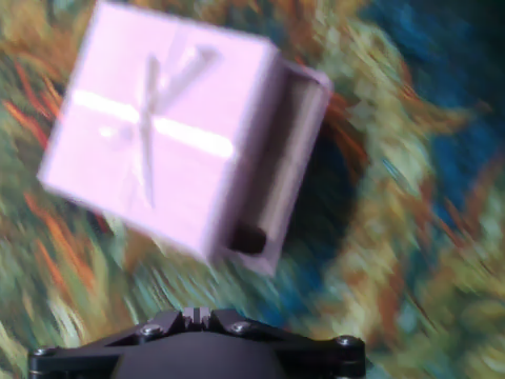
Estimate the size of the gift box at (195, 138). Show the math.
Real size ≈ 18.9 cm
Endpoints: (65, 100), (298, 168)
Size in the image = sqrt((298 - 65)^2 + (168 - 100)^2) = 243 px
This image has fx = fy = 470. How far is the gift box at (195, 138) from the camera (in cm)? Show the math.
Depth = focal length * real size / size in the image = 470 * 18.9 / 243 = 36.6 cm
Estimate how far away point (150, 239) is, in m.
0.434
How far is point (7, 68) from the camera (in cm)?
44.8
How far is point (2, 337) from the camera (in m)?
0.450
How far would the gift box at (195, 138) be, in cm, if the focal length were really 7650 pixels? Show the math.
Depth = focal length * real size / size in the image = 7650 * 18.9 / 243 = 595.0 cm
